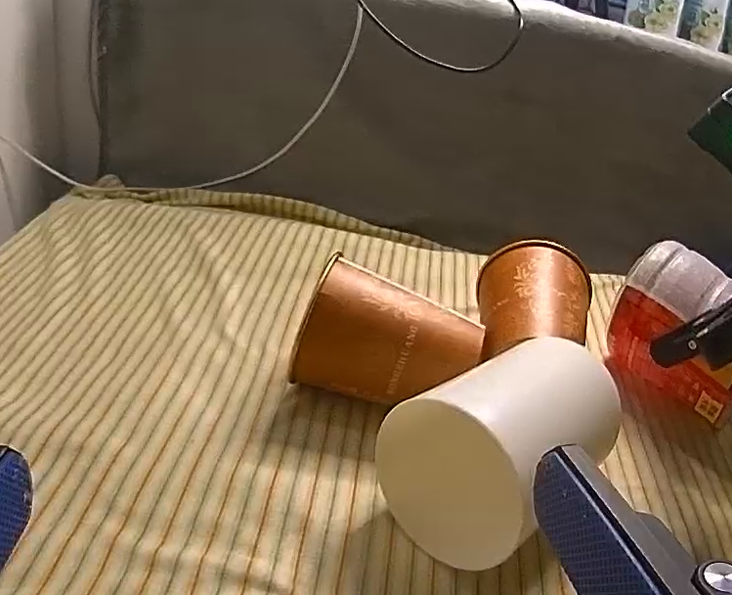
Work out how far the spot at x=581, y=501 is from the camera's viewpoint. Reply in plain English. About 9.3cm.
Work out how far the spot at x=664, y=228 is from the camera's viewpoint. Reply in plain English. About 51.1cm.
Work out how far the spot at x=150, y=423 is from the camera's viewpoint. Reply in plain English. About 27.3cm.
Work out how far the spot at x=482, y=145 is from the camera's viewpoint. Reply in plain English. About 48.6cm.
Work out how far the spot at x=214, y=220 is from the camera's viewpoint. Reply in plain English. About 45.7cm.
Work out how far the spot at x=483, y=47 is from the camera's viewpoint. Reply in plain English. About 44.9cm.
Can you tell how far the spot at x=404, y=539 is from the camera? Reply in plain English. Maybe 23.8cm.
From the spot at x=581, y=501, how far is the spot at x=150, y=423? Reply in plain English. Estimated: 22.9cm.
